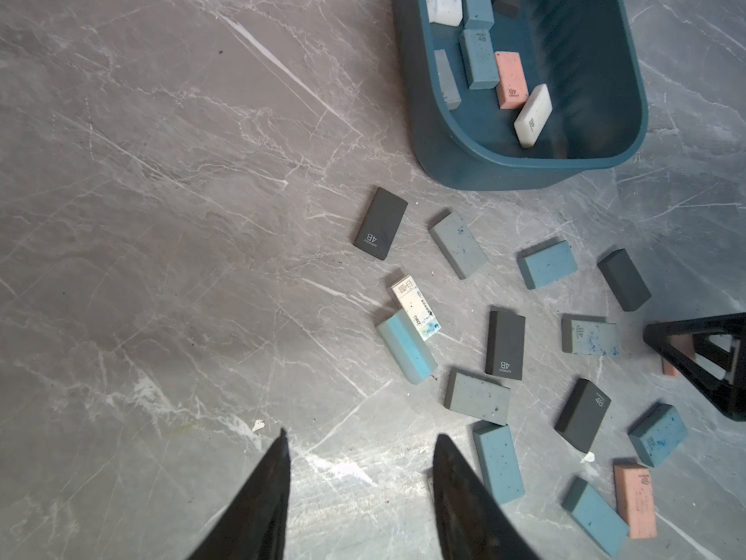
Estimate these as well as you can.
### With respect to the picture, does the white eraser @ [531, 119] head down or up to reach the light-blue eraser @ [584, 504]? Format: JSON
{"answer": "down"}

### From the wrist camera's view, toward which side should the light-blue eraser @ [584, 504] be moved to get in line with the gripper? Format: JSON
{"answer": "left"}

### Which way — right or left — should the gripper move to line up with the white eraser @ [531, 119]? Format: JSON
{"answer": "right"}

